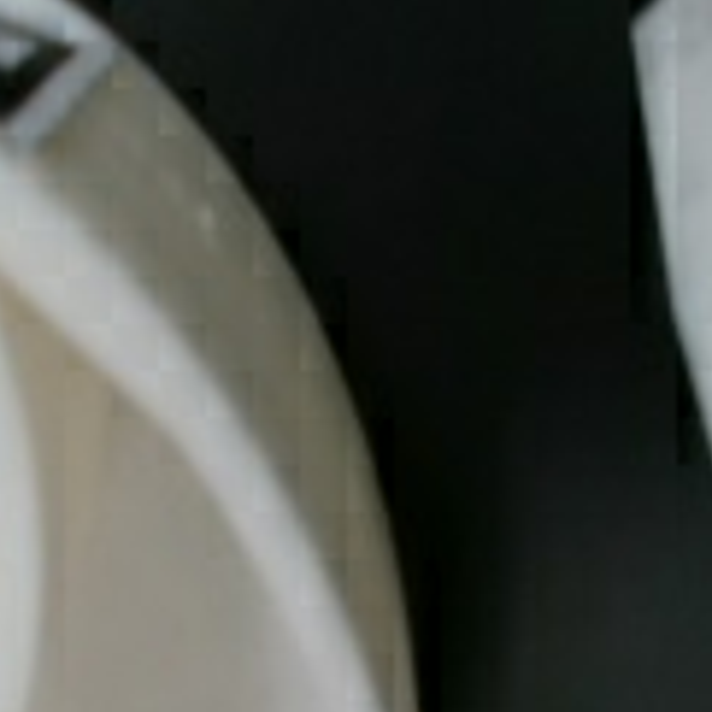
How far does the camera sit from the spot at (597, 556)?
Approximately 94 mm

Length of the straight line joining the spot at (538, 79) and the spot at (526, 567)?
Approximately 28 mm

Using depth, how far is the spot at (614, 685) from the spot at (597, 526)?
Approximately 11 mm

From this vantage point, how far off is the spot at (526, 567)?
Approximately 94 mm

Compute the depth of the spot at (538, 79) in camera coordinates.
Approximately 86 mm

Any idea how far the spot at (597, 556) is from the spot at (650, 244)?
Approximately 19 mm

How far back from the lens is the spot at (614, 685)?
Approximately 97 mm

From the camera, how far is the spot at (597, 526)?
Approximately 94 mm

